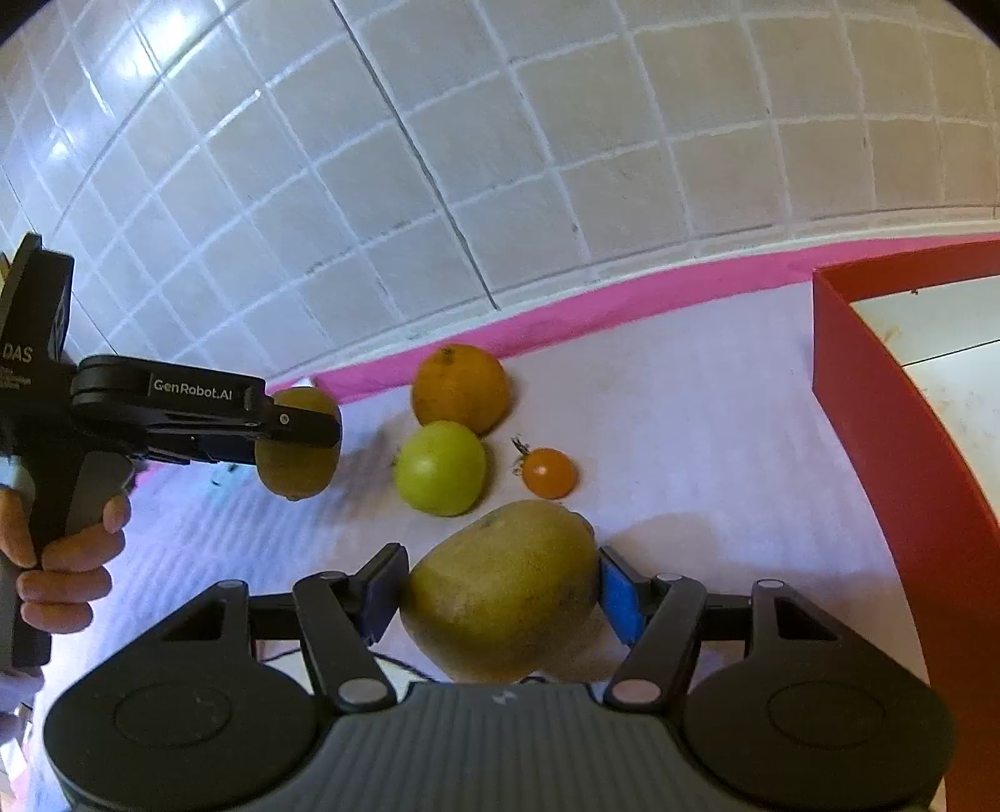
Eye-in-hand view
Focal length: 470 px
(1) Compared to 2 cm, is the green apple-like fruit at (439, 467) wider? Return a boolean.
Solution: true
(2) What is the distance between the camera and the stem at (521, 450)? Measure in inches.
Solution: 9.1
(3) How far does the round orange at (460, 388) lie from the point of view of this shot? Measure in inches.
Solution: 10.0
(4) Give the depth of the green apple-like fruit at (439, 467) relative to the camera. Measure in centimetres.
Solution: 22.5
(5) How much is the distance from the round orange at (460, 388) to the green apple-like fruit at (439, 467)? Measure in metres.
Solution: 0.051
